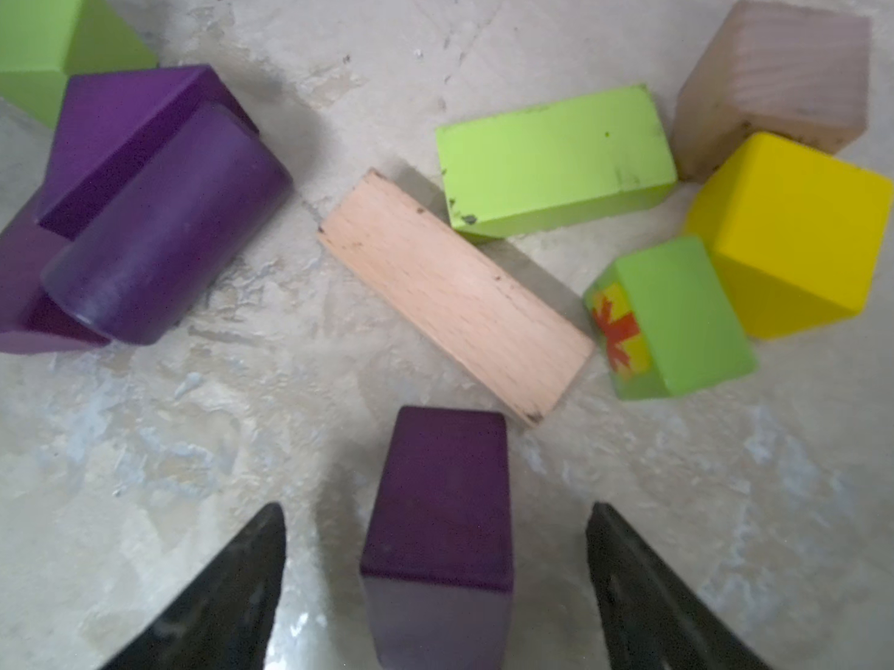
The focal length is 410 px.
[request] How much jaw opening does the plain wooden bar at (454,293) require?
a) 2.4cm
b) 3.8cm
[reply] a
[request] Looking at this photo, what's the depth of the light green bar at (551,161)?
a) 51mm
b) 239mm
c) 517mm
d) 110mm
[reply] d
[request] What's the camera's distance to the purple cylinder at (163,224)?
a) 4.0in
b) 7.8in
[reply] a
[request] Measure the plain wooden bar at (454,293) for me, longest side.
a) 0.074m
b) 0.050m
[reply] a
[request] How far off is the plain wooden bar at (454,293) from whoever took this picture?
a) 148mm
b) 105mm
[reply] b
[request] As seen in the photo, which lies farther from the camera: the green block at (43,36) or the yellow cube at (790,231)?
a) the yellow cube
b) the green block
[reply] b
